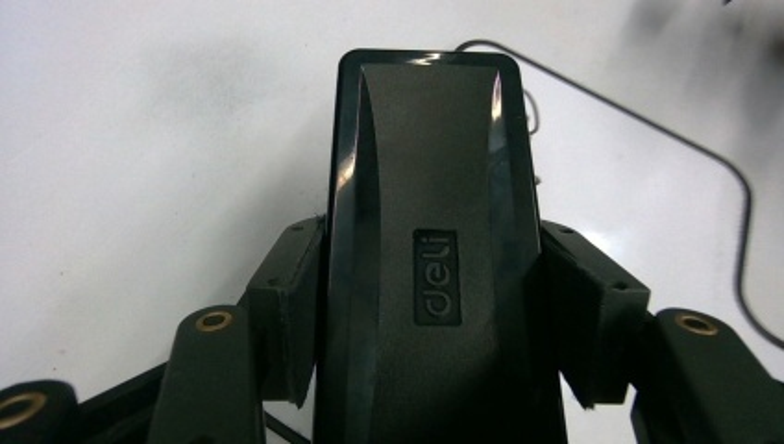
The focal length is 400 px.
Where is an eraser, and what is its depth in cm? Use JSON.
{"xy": [429, 250], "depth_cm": 8.0}
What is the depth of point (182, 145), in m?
0.170
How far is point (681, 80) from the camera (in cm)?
22.8
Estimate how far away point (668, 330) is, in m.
0.060
